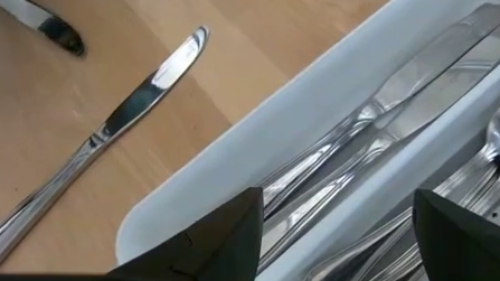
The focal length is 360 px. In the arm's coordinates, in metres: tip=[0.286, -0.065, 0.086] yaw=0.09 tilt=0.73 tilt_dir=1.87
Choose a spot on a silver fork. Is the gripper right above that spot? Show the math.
Silver fork: at (332, 280)
Spot straight below the gripper: (353, 228)
Offset right in the picture ≈ -0.011 m
Offset up in the picture ≈ -0.024 m
Picture right, in the arm's axes = (cos(yaw), sin(yaw)) = (cos(0.09), sin(0.09)) = (0.996, 0.090)
Picture up, in the arm's axes = (-sin(yaw), cos(yaw)) = (-0.090, 0.996)
Move = offset right · picture right + offset up · picture up = -0.011 · (0.996, 0.090) + (-0.024) · (-0.090, 0.996) = (-0.009, -0.025) m
Goal = tip + move = (0.286, -0.065) + (-0.009, -0.025) = (0.277, -0.090) m
Length of the move = √((-0.009)² + (-0.025)²) = 0.027 m
Lined up (within 0.02 m)? 0.027 ≥ 0.02, so no
